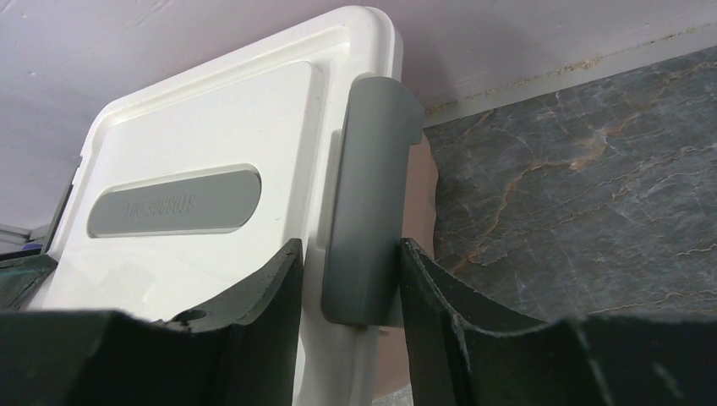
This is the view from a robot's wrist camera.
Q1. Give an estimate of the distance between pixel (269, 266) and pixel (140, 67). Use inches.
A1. ~11.5 in.

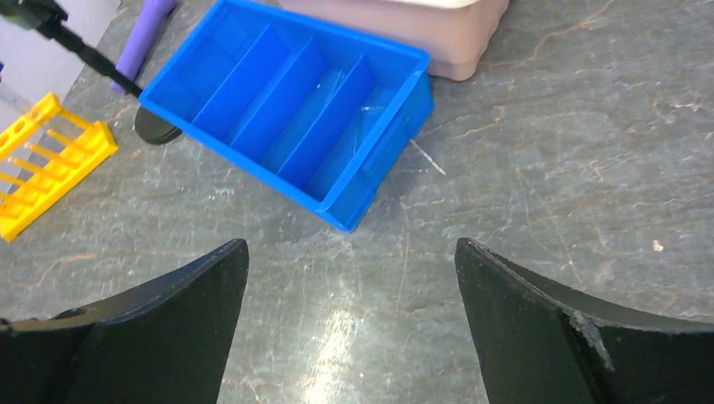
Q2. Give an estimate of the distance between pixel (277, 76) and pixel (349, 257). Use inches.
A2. ~11.8 in.

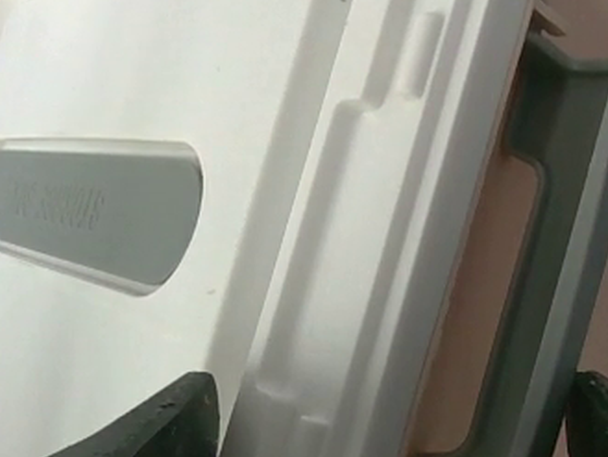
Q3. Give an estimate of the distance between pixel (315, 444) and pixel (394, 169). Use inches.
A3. ~1.8 in.

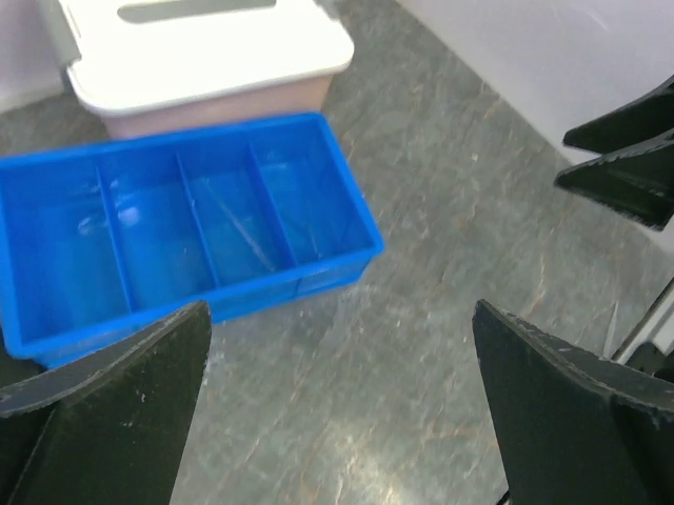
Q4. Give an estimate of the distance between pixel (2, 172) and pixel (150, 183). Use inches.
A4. ~5.5 in.

